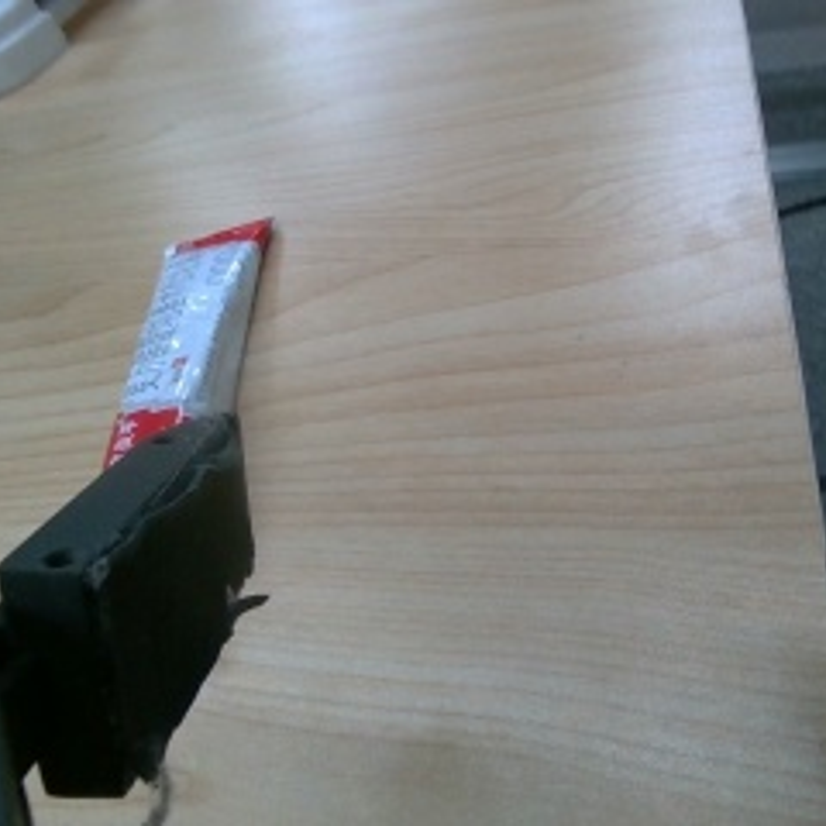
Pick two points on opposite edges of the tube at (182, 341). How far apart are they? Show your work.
Real size ~ 2.5 cm
Edge pixels: (142, 331), (242, 358)
Size in pixels = sqrt((242 - 142)**2 + (358 - 331)**2) = 104 px
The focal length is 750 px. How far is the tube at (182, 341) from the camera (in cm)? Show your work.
Depth = focal length * real size / size in pixels = 750 * 2.5 / 104 = 18.0 cm
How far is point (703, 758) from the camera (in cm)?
10.9
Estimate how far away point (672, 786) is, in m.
0.107
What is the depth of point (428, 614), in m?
0.134
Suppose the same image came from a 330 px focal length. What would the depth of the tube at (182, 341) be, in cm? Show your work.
Depth = focal length * real size / size in pixels = 330 * 2.5 / 104 = 7.9 cm
